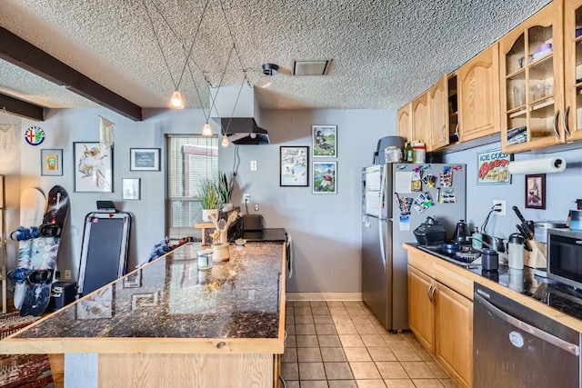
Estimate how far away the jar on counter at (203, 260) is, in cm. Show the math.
Edges: (204, 249), (204, 269)
Physical size ≈ 11.8 cm
Size in the image = 269 - 249 = 20 px
Focal length ≈ 290 px
Distance = focal length × physical size / size in the image = 290 × 11.8 / 20 = 171.1 cm
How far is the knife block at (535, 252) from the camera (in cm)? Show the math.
Edges: (533, 239), (532, 268)
Physical size ≈ 17.1 cm
Size in the image = √((533 - 532)² + (268 - 239)²) = 29 px
Distance = focal length × physical size / size in the image = 290 × 17.1 / 29 = 171.0 cm
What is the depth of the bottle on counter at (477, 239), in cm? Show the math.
Edges: (477, 227), (477, 250)
Physical size ≈ 17.2 cm
Size in the image = 250 - 227 = 23 px
Distance = focal length × physical size / size in the image = 290 × 17.2 / 23 = 216.9 cm
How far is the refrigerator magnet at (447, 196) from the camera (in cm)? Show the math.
Edges: (438, 195), (456, 195)
Physical size ≈ 16.7 cm
Size in the image = 456 - 438 = 18 px
Distance = focal length × physical size / size in the image = 290 × 16.7 / 18 = 269.1 cm
